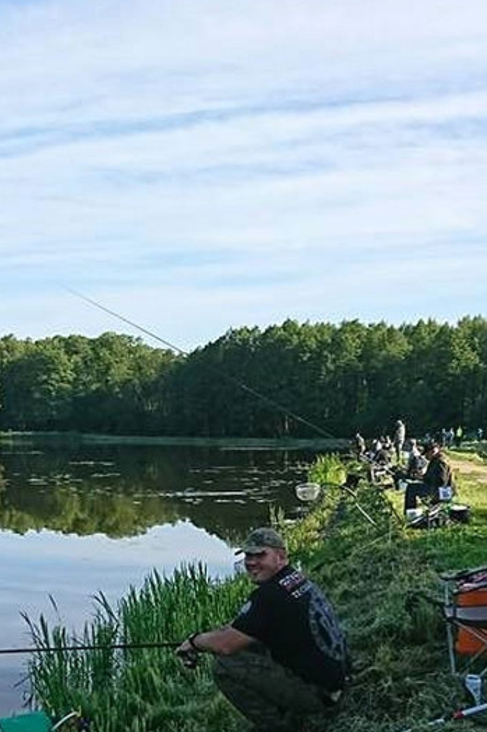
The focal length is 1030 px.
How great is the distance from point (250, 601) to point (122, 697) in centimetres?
269

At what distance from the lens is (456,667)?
5986mm

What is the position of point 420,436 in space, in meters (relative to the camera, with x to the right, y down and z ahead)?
(10.59, 4.24, 62.23)

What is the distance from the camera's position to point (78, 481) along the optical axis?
36938 mm

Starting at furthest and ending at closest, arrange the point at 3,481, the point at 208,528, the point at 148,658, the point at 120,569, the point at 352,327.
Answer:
1. the point at 352,327
2. the point at 3,481
3. the point at 208,528
4. the point at 120,569
5. the point at 148,658

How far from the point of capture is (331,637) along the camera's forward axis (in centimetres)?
524

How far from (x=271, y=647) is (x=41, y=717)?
1754mm

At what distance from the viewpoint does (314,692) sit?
524 cm

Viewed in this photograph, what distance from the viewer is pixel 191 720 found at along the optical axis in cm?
648

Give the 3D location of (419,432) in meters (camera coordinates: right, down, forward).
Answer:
(11.16, 4.24, 66.10)

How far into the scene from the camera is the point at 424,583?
8.34 metres

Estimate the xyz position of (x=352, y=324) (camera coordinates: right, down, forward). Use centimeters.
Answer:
(833, -313, 7966)

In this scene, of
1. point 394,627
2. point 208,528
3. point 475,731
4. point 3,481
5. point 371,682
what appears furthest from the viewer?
point 3,481

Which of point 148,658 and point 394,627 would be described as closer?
point 394,627

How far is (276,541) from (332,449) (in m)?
52.8

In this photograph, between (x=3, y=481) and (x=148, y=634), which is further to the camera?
(x=3, y=481)

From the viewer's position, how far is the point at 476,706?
5073 mm

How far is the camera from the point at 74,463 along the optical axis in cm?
5006

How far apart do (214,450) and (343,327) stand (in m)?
21.3

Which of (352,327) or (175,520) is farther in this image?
(352,327)

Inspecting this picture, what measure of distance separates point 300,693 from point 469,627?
42.4 inches

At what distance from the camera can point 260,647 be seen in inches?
200

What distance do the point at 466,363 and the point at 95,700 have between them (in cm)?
5952
